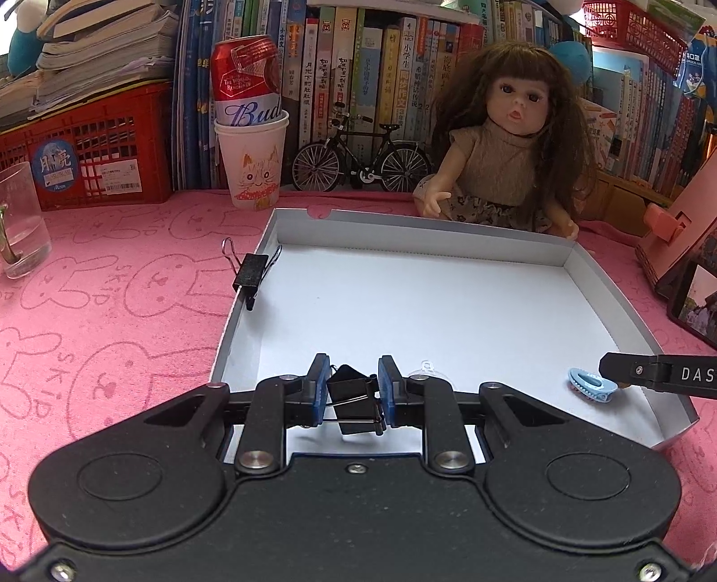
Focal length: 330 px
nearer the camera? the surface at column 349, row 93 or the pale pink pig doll No pale pink pig doll in this image.
Distance of the doll from the lens? 0.302 metres.
How far away from the viewer does the surface at column 518, row 39 sit? 0.333 metres.
Is the black binder clip seen at column 353, row 398 in excess of 0.08 metres from the lens? Yes or no? Yes.
